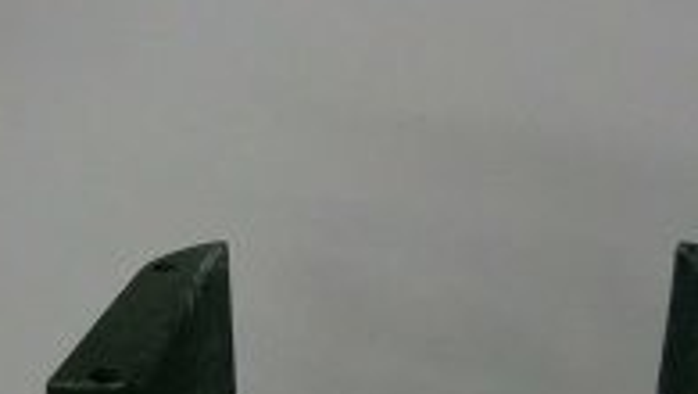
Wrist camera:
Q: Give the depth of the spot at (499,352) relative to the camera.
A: 13.2 cm.
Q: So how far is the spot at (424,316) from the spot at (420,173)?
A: 3.4 cm.
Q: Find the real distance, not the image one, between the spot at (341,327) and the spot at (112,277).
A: 4.6 cm.
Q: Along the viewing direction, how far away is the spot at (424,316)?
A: 13.8 cm.
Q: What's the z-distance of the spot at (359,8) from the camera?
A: 19.6 cm.
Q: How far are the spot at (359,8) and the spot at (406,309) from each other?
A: 8.8 cm.
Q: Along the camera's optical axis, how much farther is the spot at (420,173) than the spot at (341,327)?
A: 2.1 cm.
